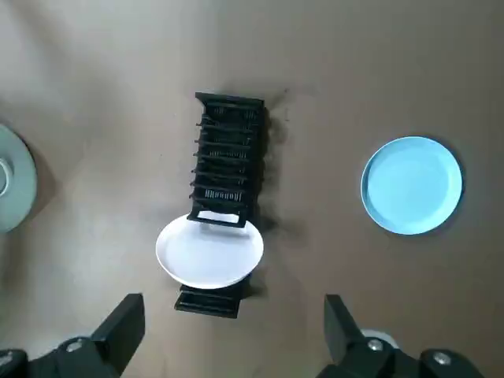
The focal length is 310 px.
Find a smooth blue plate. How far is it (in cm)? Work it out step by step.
Pixel: (411, 185)
Endpoints: (361, 185), (462, 185)
Apparent size = 462 - 361 = 101 px
Real size ≈ 18.6 cm
Distance = focal length · real size / apparent size = 310 · 18.6 / 101 = 57.1 cm
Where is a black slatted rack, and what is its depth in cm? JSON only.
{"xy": [228, 150], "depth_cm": 56.7}
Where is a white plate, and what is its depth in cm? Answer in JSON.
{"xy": [209, 253], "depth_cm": 54.3}
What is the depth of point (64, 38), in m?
0.605
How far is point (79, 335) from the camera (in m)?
0.676
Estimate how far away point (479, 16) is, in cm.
54.7
